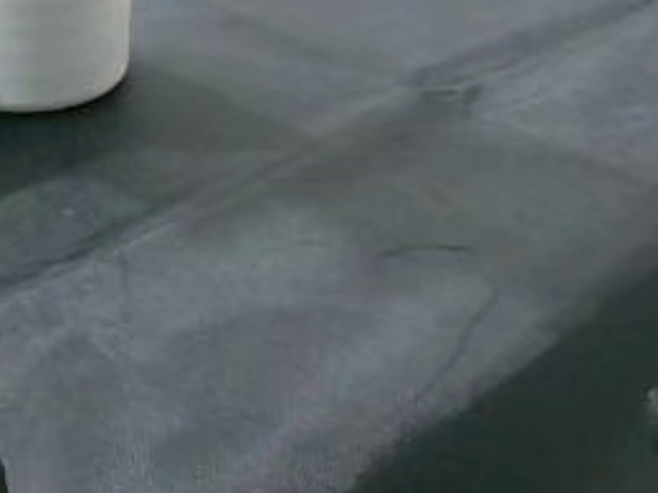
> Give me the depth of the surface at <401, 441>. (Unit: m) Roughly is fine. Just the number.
0.18
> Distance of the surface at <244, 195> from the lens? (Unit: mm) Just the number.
245
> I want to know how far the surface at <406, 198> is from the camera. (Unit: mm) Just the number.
252
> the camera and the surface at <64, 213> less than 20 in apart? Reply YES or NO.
YES
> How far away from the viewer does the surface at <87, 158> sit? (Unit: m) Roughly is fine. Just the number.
0.25
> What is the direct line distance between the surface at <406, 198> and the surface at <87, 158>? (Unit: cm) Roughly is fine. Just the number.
8
